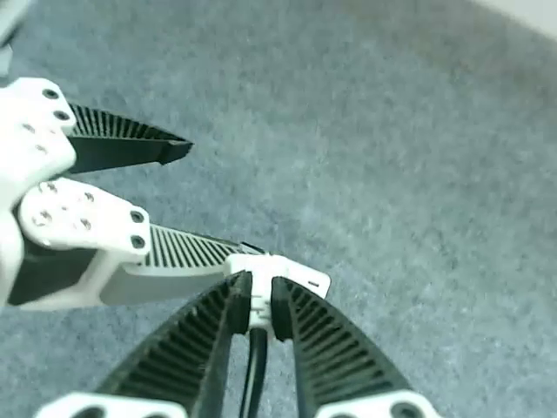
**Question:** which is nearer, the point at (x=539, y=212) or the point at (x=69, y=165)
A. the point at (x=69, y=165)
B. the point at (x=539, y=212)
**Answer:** A.

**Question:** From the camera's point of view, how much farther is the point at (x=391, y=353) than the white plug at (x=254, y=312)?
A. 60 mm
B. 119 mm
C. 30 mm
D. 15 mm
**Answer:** B.

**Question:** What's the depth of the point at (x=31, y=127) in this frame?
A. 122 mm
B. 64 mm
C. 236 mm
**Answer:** A.

